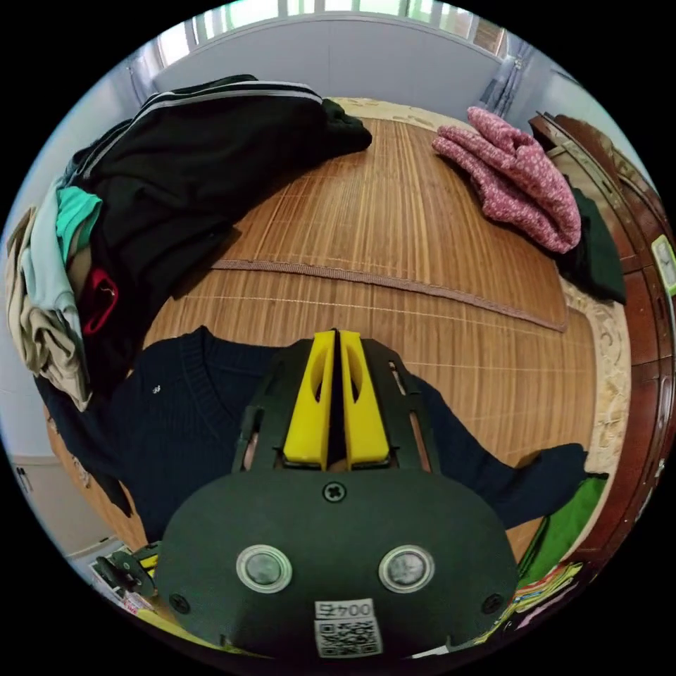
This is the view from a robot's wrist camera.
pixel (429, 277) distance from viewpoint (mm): 286
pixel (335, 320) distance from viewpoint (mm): 277
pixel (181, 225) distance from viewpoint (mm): 216
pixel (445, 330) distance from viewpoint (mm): 273
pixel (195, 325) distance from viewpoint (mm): 280
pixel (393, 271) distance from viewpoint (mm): 287
